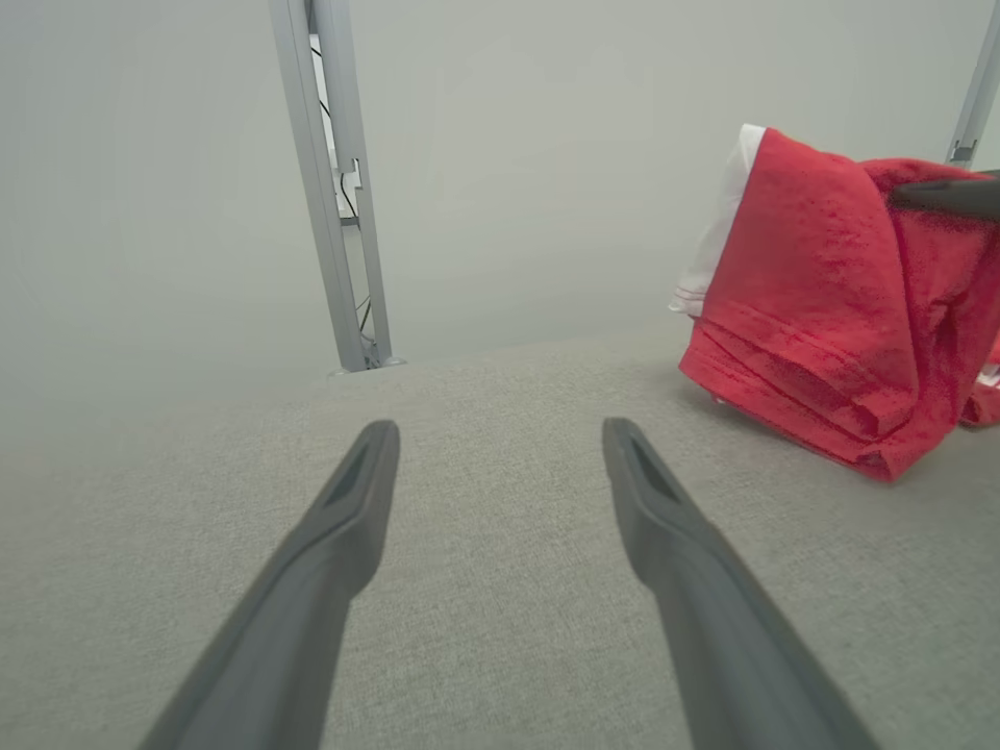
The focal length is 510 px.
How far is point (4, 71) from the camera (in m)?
0.438
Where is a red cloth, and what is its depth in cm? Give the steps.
Pixel: (865, 288)
Endpoints: (781, 431), (921, 161)
Apparent size = √((921 - 781)² + (431 - 161)²) = 304 px
Actual size ≈ 15.6 cm
Depth = focal length × actual size / apparent size = 510 × 15.6 / 304 = 26.2 cm
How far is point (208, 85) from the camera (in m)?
0.502
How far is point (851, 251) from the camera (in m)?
0.257
